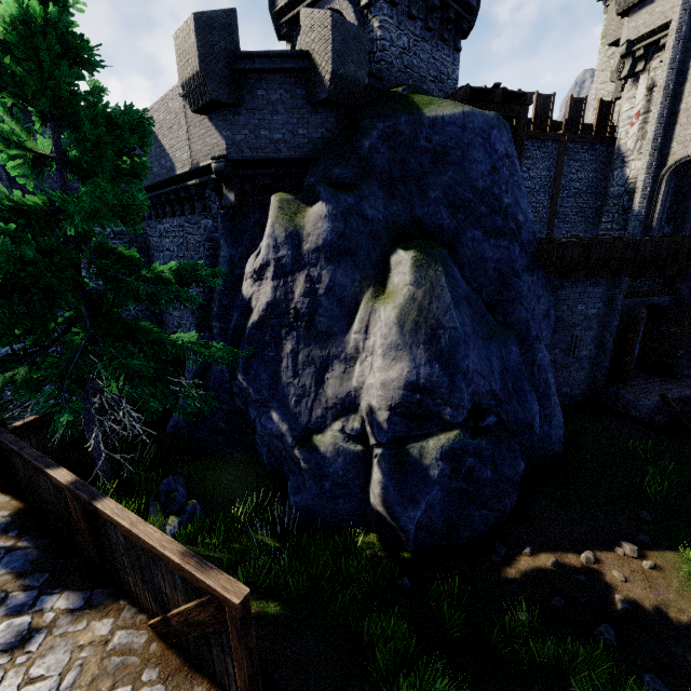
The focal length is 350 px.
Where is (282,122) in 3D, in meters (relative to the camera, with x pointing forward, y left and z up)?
(9.79, 1.79, 6.32)

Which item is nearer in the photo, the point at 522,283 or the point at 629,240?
the point at 522,283

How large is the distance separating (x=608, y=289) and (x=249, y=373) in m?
11.9

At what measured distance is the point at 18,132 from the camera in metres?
5.71

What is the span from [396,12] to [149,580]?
15.5 meters

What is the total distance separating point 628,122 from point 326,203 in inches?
682

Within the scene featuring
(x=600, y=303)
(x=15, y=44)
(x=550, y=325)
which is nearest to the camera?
(x=15, y=44)

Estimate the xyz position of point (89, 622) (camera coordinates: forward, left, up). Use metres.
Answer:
(4.28, 3.17, -3.43)

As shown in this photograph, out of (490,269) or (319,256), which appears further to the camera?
(490,269)

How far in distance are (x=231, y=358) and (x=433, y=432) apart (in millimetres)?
4628

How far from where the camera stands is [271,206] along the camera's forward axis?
9.36 meters

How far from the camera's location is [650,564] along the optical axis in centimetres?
643

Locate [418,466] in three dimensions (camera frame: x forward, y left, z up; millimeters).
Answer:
(7246, -1528, -2547)

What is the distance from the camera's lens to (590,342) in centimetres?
1211

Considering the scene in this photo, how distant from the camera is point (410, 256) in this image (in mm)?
7961

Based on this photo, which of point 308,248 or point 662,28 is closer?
point 308,248

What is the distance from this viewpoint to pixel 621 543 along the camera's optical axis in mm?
6824

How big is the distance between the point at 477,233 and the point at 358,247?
347 cm

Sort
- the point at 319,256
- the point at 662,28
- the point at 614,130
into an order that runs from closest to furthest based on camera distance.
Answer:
1. the point at 319,256
2. the point at 662,28
3. the point at 614,130

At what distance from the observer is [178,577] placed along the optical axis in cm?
370

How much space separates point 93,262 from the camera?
21.5ft

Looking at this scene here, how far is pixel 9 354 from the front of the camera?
643 cm

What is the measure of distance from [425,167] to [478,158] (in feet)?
5.33
